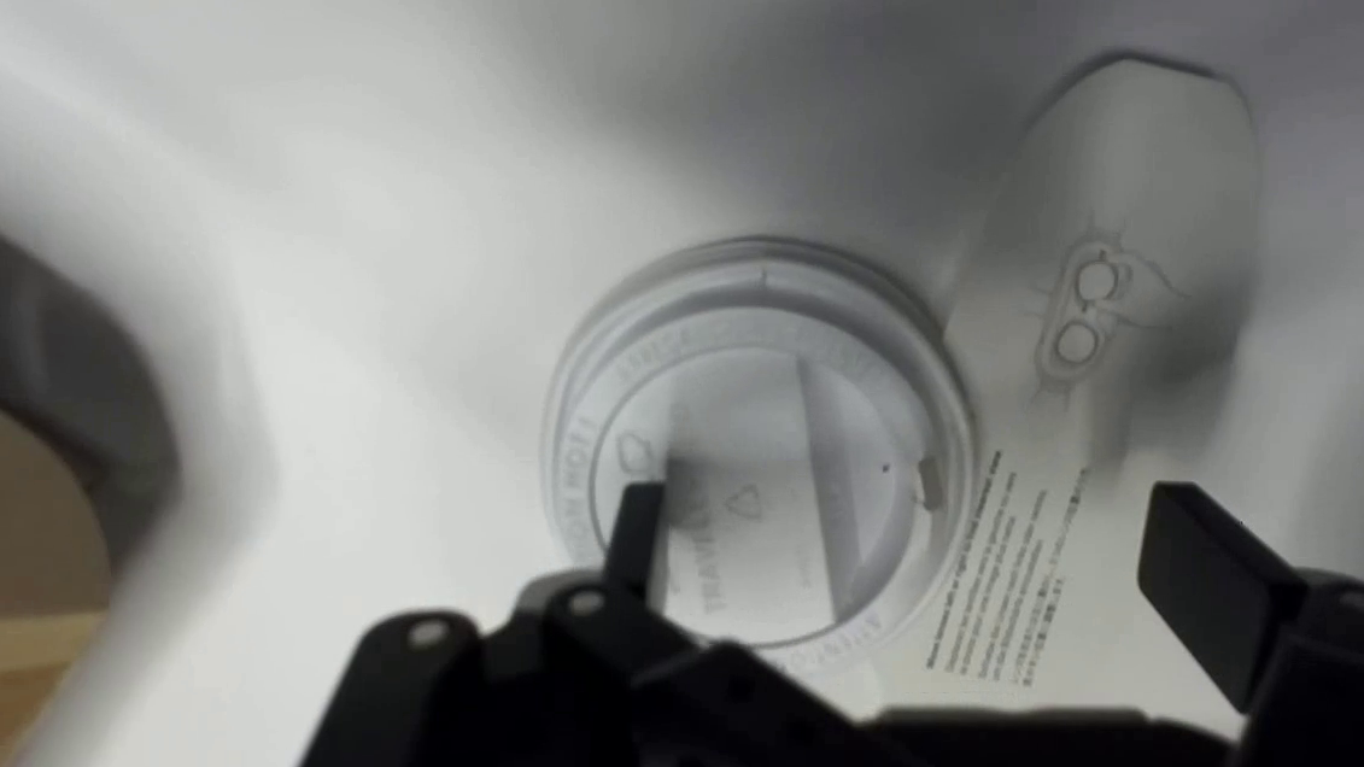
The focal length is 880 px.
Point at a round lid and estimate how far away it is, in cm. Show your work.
Pixel: (757, 390)
Edge pixels: (568, 351), (957, 530)
Size in the image = √((957 − 568)² + (530 − 351)²) = 428 px
Actual size ≈ 9.0 cm
Depth = focal length × actual size ÷ size in the image = 880 × 9.0 ÷ 428 = 18.5 cm
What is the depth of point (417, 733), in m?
0.091
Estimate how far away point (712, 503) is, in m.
0.191
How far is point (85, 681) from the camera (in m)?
0.208
